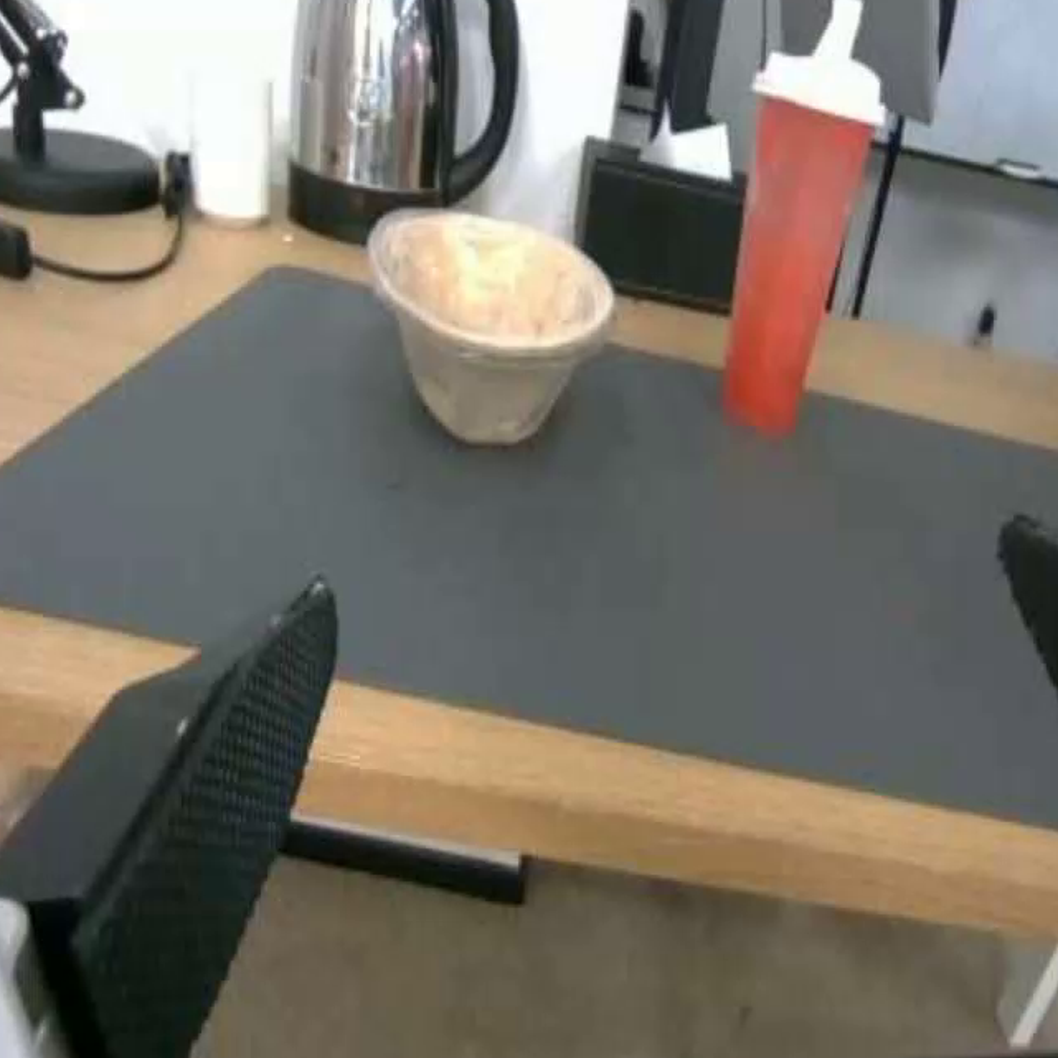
[request] Let's figure out how wide the red cup is. No need to be exact. Write numbers in words.
[reply] Sixty-five millimetres
